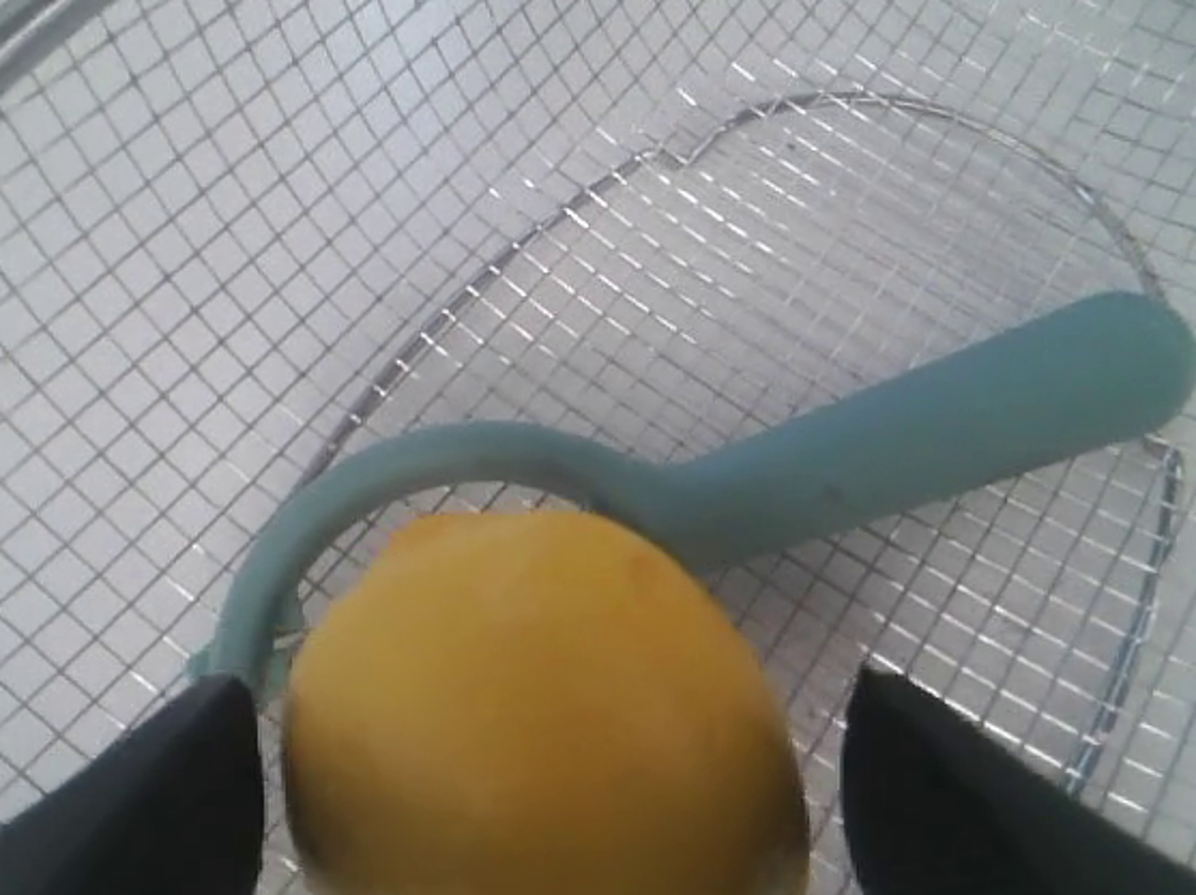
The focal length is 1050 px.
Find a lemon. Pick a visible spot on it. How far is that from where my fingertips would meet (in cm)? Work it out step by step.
Where the fingertips would meet: at (554, 748), depth ~ 12.0 cm
Lemon: at (546, 793), depth ~ 9.2 cm
Ahead = object depth - fingertip depth = 9.2 - 12.0 = -2.8 cm
Right of the fingertips ~ -0.1 cm
Down from the fingertips ~ -0.3 cm
Distance = sqrt(ahead**2 + right**2 + down**2) = sqrt((-2.8)**2 + (-0.1)**2 + (-0.3)**2) = 2.8 cm
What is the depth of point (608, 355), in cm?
18.8
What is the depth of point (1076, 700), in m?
0.164
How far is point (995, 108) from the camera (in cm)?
21.0
